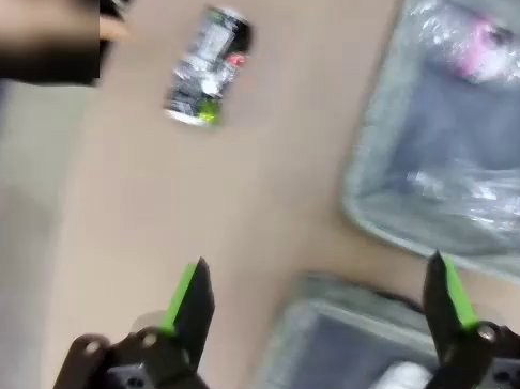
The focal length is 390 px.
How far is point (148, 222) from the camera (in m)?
0.392
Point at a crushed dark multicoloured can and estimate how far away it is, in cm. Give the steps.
Location: (208, 64)
Opposite edges: (185, 123), (232, 9)
Apparent size = sqrt((232 - 185)^2 + (123 - 9)^2) = 123 px
Actual size: about 11.2 cm
Distance = focal length * actual size / apparent size = 390 * 11.2 / 123 = 35.5 cm
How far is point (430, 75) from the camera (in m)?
0.356
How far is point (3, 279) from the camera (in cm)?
141.8
